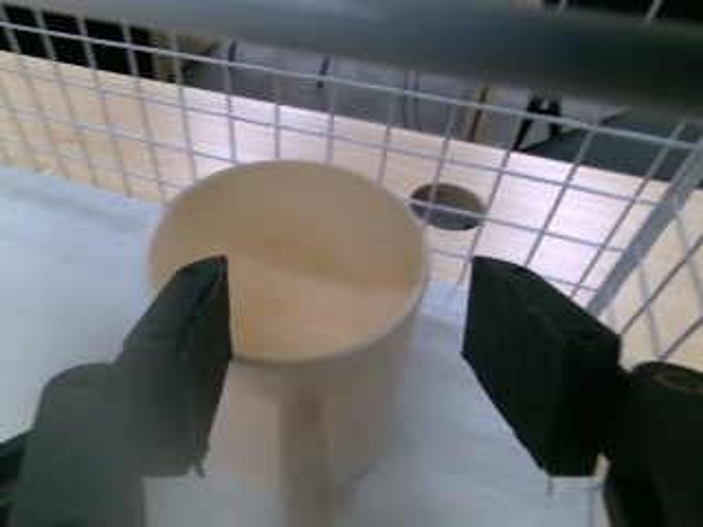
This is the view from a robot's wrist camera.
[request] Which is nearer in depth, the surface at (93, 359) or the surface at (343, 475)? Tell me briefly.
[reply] That's the surface at (343, 475).
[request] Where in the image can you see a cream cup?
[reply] (286, 319)
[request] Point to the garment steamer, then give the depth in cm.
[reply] I don't see the garment steamer anywhere in the frame.
